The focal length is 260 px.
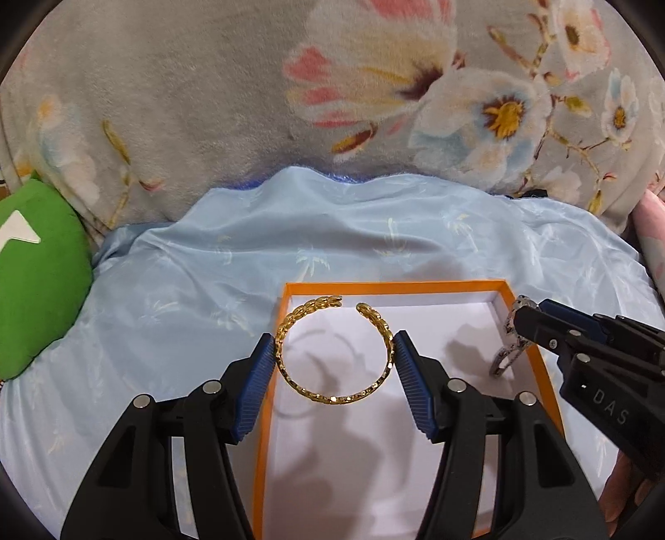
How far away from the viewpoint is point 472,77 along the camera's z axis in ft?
0.623

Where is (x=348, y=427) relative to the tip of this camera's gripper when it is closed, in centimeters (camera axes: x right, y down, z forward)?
(1.1, 7.3, 2.0)

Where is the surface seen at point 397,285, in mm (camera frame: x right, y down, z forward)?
(55, 14, 214)

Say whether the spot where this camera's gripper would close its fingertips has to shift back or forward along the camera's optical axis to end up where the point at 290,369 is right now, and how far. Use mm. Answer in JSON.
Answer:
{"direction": "forward", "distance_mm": 54}

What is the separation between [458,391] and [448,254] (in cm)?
19.1

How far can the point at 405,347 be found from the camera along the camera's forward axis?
0.325 ft

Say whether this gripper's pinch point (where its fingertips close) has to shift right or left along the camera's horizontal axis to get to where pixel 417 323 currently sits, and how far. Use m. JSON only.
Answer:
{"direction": "right", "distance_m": 0.075}

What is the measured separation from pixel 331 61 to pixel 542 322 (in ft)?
0.879

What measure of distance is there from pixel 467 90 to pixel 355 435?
1.134ft

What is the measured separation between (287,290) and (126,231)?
11.30 inches

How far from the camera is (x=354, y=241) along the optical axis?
23.8 centimetres

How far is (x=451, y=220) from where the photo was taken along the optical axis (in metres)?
0.247

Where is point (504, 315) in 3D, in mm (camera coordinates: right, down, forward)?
(163, 43, 200)

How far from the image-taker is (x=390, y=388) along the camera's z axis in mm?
171

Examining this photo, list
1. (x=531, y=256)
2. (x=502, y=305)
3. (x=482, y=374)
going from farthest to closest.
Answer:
(x=531, y=256) > (x=502, y=305) > (x=482, y=374)

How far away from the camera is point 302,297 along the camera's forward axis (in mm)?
225

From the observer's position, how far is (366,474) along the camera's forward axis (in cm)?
12.5

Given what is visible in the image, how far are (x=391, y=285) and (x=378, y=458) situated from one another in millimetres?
139

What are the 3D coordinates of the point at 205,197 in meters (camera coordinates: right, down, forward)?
(-0.148, -0.083, 0.264)

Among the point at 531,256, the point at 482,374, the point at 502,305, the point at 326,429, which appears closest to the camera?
the point at 326,429

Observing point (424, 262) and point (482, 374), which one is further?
point (424, 262)

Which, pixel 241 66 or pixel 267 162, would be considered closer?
pixel 241 66

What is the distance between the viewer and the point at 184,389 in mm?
164

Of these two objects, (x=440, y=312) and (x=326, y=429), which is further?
(x=440, y=312)

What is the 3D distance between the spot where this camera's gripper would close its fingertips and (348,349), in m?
0.072

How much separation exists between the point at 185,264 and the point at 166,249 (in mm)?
43

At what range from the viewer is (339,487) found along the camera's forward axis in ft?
0.389
